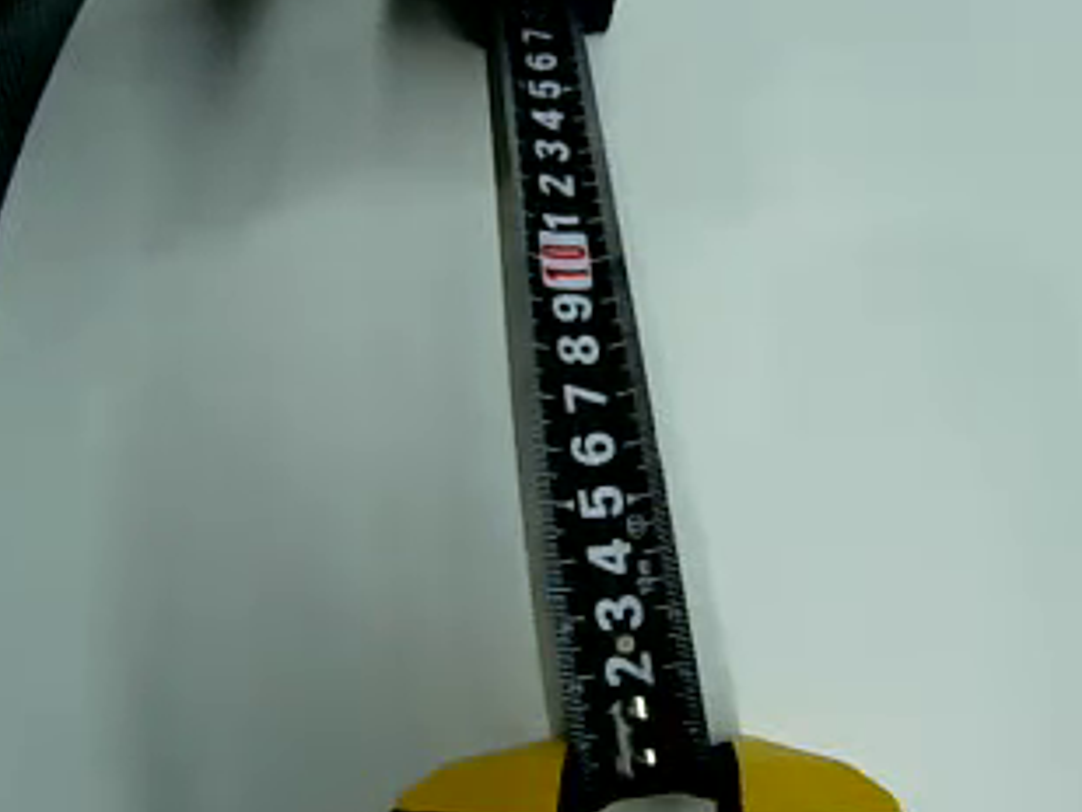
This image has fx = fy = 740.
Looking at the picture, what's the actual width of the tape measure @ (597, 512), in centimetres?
2.1 centimetres
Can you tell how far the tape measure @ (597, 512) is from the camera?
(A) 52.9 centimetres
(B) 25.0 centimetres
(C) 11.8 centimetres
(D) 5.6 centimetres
C
